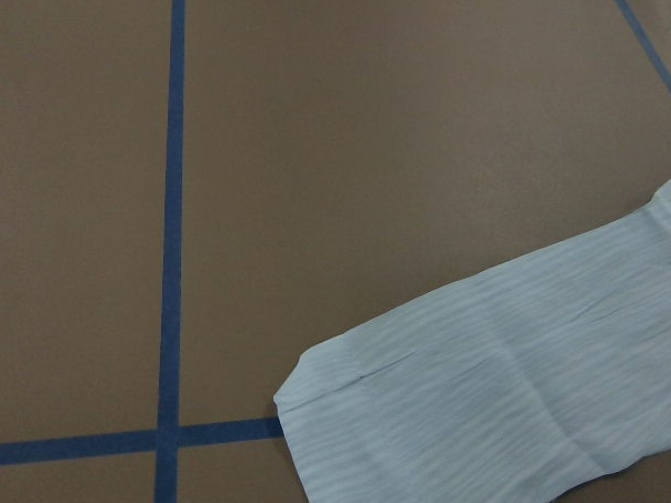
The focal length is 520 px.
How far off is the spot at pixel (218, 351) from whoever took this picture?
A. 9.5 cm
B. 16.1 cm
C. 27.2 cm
C
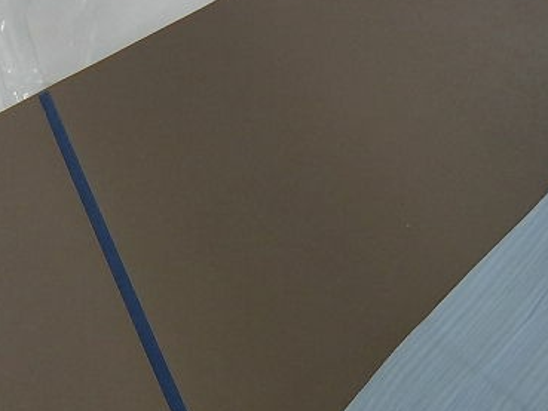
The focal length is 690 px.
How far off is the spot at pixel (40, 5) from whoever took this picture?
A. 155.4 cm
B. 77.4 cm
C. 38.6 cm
B
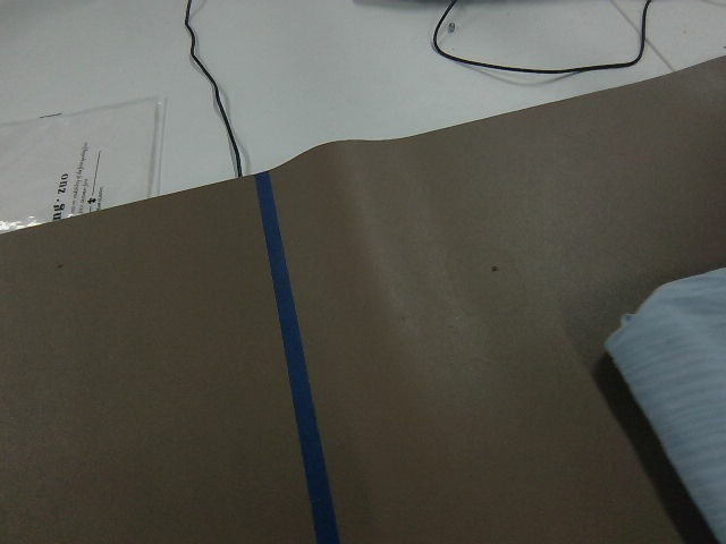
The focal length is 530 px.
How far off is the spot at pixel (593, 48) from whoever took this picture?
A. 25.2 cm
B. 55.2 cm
B
